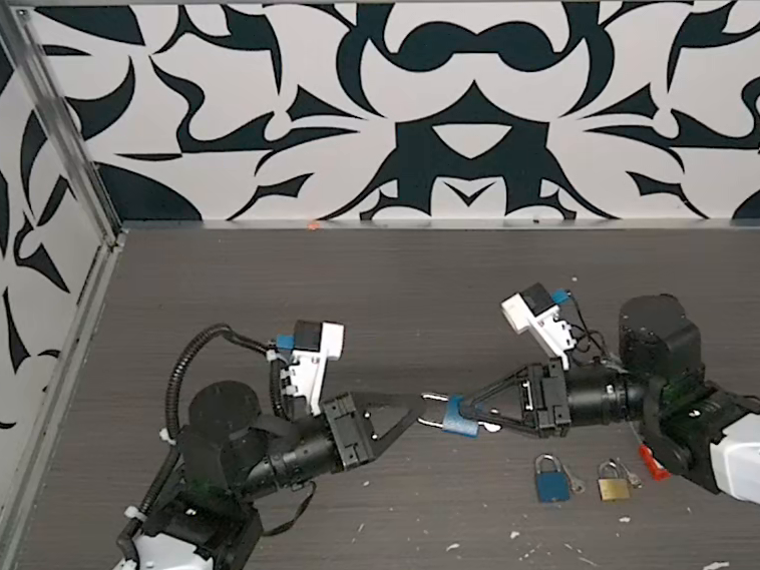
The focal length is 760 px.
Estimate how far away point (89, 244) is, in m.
1.271
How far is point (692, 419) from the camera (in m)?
0.652
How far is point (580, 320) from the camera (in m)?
0.742
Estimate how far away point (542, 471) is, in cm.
96.1
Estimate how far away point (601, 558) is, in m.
0.898
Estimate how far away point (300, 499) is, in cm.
69.7
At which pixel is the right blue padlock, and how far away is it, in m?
(551, 488), 0.957 m
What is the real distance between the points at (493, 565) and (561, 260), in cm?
54.9
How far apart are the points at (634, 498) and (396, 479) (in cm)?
29.8
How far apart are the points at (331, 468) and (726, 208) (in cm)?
89.0
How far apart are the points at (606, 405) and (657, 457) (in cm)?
6.5
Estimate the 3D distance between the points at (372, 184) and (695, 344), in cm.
70.7
